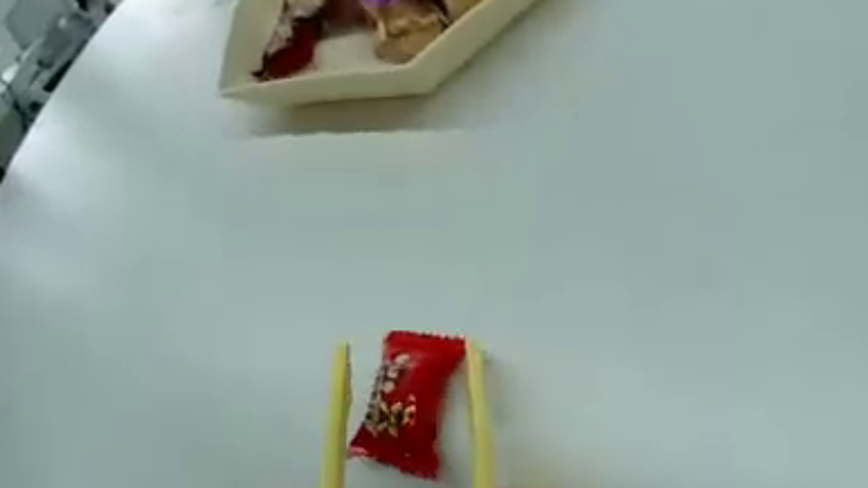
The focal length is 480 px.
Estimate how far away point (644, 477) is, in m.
0.11
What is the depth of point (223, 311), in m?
0.20
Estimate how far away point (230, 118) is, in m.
0.26
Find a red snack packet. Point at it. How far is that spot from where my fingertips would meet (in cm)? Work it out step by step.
Where the fingertips would meet: at (448, 468), depth ≈ 12.8 cm
Red snack packet: at (396, 432), depth ≈ 13.3 cm
Forward = object depth - fingertip depth = 13.3 - 12.8 = 0.5 cm
Right of the fingertips ≈ -1.5 cm
Down from the fingertips ≈ -0.9 cm
Straight-line distance = √(forward² + right² + down²) = √(0.5² + (-1.5)² + (-0.9)²) = 1.8 cm
